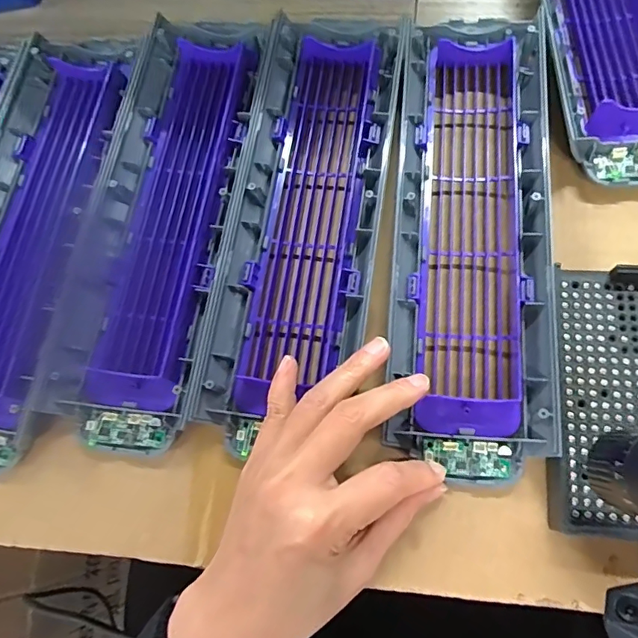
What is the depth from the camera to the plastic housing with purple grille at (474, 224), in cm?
28.2
